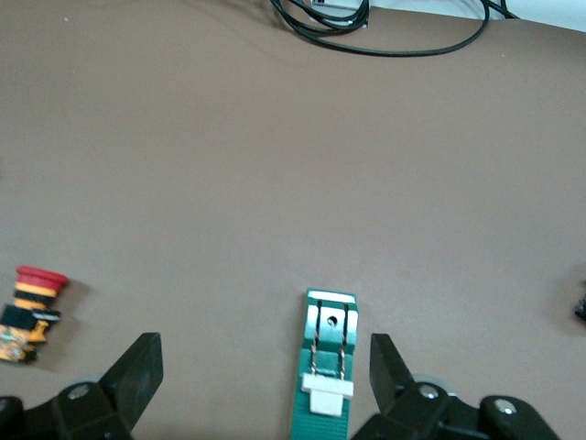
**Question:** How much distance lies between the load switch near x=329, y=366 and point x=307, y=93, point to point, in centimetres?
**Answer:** Straight line: 30.1 cm.

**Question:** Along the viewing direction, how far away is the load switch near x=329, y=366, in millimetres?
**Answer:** Roughly 276 mm from the viewpoint.

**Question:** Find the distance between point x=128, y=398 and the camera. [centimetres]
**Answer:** Point x=128, y=398 sits about 12.0 cm away.

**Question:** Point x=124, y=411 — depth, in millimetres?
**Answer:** About 118 mm.

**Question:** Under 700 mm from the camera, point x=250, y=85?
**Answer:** yes

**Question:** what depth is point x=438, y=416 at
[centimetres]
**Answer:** Depth: 9.5 cm.

